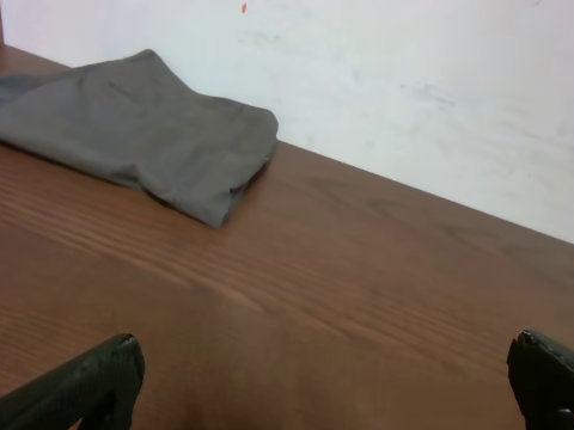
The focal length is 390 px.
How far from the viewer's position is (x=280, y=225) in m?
0.43

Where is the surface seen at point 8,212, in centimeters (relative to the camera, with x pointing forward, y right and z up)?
(34.6, -23.0, 0.2)

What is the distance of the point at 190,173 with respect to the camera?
41.7 centimetres

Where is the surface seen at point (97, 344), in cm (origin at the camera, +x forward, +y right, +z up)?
(26.7, -12.4, -8.5)

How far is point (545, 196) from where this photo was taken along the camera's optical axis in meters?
0.56

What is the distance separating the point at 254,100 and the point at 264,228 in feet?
0.82

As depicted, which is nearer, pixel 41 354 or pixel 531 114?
pixel 41 354

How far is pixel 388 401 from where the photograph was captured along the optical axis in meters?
0.28

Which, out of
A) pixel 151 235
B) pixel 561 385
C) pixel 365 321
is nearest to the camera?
pixel 561 385

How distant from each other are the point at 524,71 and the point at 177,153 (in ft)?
1.50

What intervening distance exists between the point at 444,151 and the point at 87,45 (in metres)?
0.55

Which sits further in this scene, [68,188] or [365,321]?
[68,188]

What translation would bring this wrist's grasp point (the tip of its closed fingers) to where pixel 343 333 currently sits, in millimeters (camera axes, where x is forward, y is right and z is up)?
(228, 39, -66)

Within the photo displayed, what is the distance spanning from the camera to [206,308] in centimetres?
31.2

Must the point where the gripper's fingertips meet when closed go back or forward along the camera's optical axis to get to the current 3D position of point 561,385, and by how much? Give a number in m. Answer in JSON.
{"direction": "back", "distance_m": 0.026}

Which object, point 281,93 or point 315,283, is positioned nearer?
point 315,283

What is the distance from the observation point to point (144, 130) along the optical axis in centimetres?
46.6

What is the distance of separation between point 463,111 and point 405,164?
0.11 m

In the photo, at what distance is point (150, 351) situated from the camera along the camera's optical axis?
27.2 cm

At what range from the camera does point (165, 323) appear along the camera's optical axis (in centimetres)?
29.3

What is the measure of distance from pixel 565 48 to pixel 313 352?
0.50m

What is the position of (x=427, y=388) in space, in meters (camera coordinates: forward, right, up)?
(0.297, 0.112, -0.138)

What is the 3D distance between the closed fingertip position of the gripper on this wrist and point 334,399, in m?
0.20

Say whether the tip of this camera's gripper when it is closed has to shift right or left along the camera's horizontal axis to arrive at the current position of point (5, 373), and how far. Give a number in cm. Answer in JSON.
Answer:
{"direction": "left", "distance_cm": 17.1}

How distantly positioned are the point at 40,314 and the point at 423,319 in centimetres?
31.0

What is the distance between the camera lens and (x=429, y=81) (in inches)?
20.48

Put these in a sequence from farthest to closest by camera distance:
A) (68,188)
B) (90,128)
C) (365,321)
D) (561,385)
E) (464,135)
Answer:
(464,135) → (90,128) → (68,188) → (365,321) → (561,385)
